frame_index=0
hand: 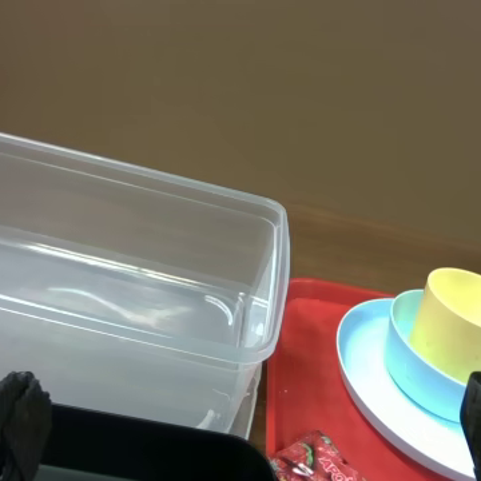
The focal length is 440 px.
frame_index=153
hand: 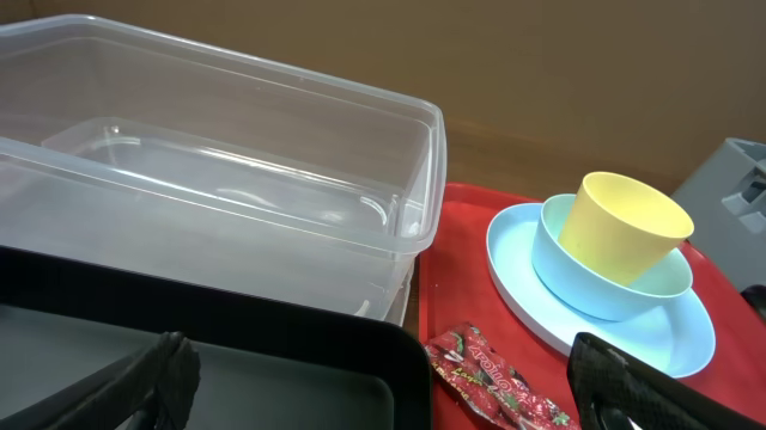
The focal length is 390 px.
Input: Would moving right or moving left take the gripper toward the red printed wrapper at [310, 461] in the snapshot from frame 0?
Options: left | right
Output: right
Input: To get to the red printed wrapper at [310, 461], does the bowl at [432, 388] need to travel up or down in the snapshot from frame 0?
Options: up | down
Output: down
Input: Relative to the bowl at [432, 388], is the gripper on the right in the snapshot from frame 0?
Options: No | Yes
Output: No
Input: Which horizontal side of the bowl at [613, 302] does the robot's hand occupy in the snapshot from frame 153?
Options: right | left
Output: left
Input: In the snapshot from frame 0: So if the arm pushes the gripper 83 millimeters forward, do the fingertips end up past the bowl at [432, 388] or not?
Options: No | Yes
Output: No
